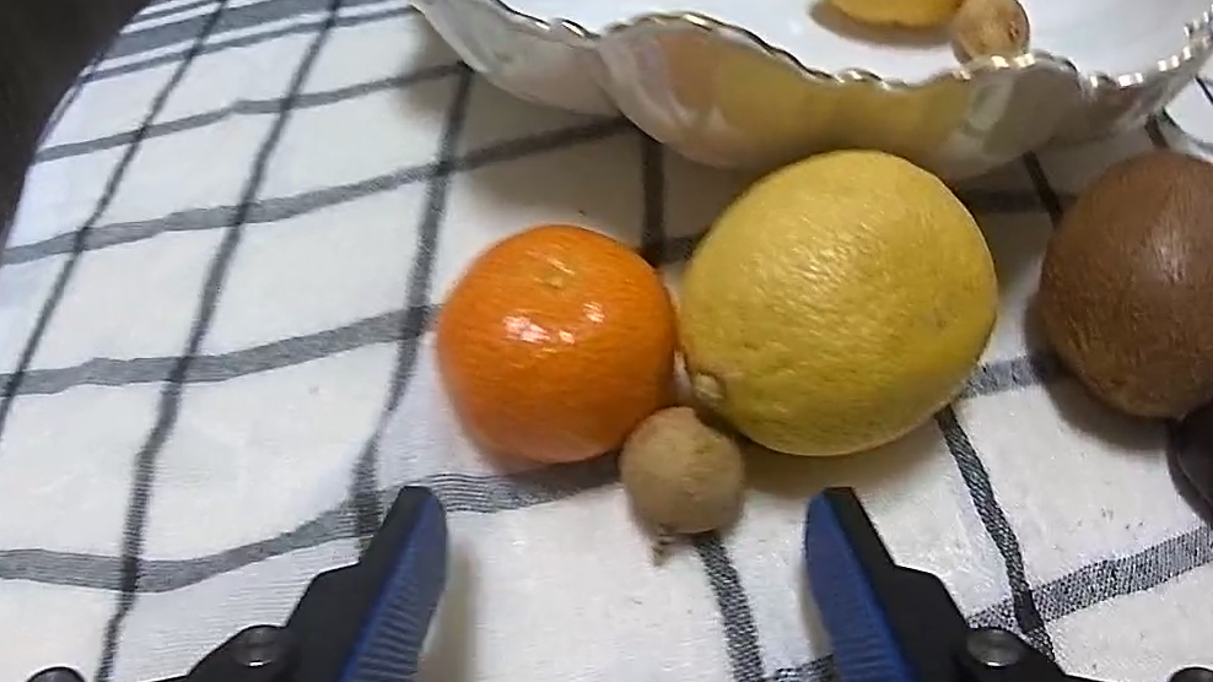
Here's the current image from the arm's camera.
The physical width of the lemon comes out to five centimetres.
The physical width of the small tan fruit located at (678, 463) comes out to two centimetres.
